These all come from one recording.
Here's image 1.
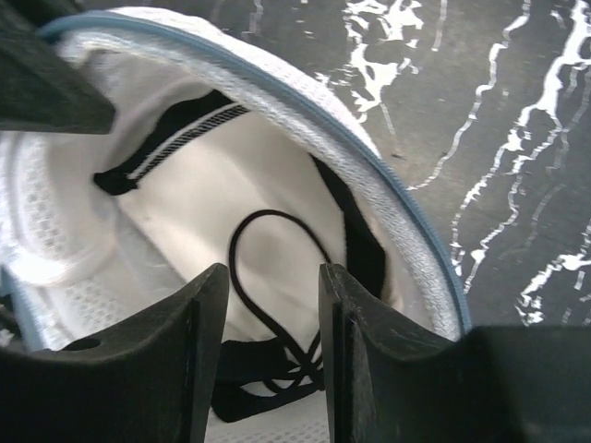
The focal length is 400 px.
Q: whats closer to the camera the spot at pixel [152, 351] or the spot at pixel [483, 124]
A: the spot at pixel [152, 351]
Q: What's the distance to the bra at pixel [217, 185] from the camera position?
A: 0.202 m
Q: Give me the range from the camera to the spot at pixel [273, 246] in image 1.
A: 0.211 m
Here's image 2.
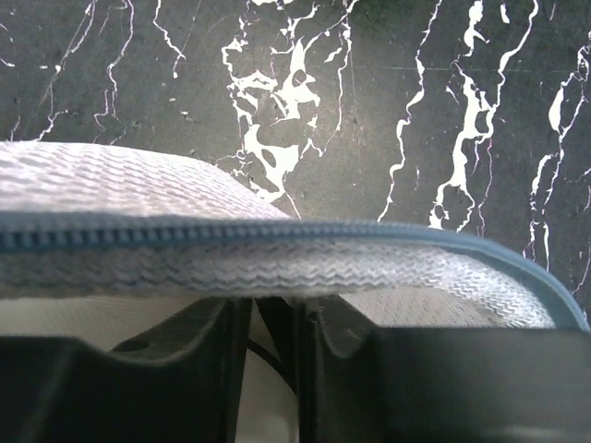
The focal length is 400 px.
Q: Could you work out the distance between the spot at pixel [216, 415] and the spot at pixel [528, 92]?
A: 0.244 m
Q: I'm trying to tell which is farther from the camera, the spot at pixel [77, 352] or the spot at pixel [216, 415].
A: the spot at pixel [216, 415]
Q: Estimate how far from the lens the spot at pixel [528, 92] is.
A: 0.231 m
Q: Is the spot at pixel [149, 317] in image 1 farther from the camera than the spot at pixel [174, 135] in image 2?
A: nope
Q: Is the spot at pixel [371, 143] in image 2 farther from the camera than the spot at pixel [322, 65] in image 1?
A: nope
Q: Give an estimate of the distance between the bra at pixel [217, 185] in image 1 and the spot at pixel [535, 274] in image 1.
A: 0.195 m
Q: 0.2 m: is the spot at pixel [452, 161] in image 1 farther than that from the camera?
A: yep
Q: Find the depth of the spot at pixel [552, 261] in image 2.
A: 0.228 m
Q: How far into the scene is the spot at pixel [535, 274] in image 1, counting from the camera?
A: 0.240 m
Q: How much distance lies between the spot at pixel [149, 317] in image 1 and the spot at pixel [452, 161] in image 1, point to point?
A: 0.200 m
